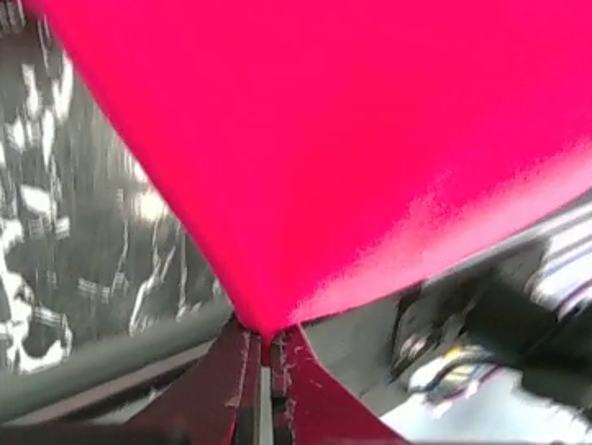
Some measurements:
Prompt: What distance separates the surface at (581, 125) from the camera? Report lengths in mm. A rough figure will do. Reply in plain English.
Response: The depth is 173mm.

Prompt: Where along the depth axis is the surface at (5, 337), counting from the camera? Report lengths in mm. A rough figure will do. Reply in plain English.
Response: 262mm or so.

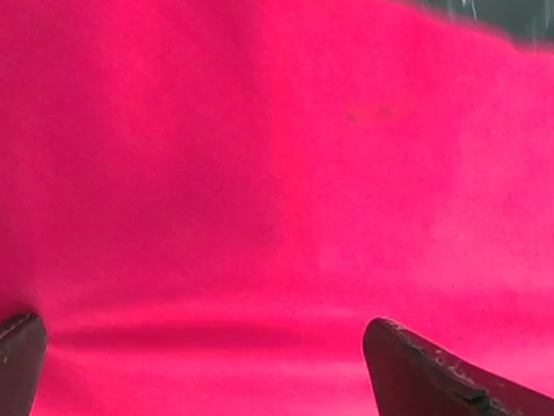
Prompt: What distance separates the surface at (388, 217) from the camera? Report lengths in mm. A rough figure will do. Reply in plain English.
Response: The depth is 182mm.

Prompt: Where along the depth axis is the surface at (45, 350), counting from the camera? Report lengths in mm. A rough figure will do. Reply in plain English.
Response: 147mm or so.

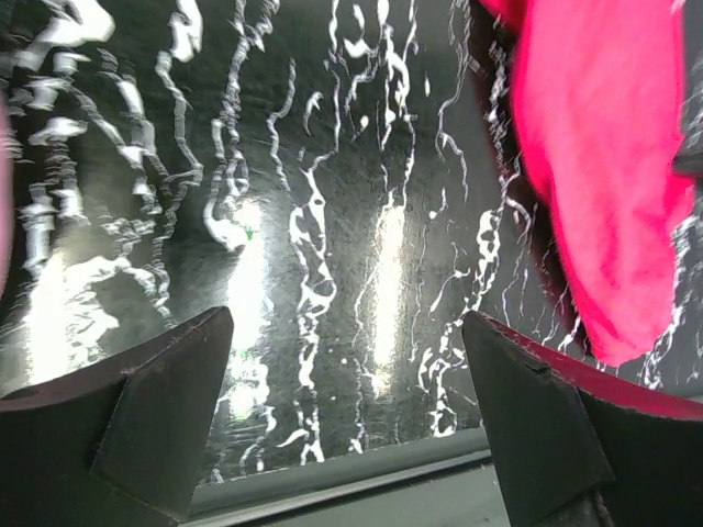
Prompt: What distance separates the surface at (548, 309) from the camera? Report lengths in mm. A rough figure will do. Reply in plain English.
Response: The depth is 418mm.

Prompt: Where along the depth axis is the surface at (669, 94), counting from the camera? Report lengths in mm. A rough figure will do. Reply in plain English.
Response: 400mm or so.

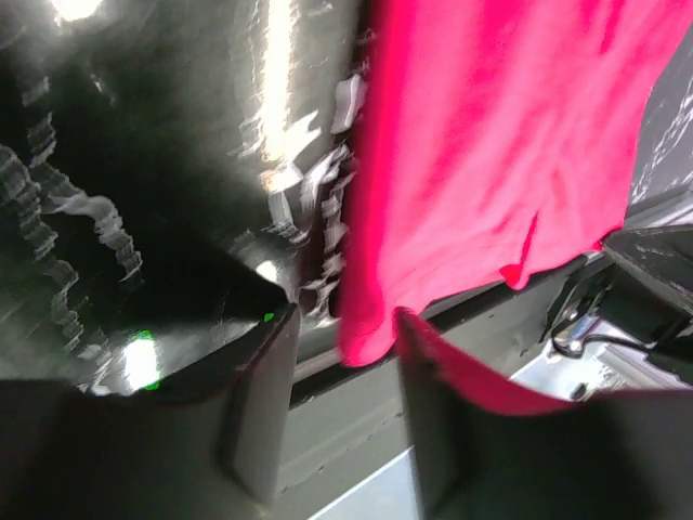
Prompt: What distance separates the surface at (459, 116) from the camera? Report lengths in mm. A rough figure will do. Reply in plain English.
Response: The depth is 144mm.

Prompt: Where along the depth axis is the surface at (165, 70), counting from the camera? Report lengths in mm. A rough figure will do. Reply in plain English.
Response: 86mm or so.

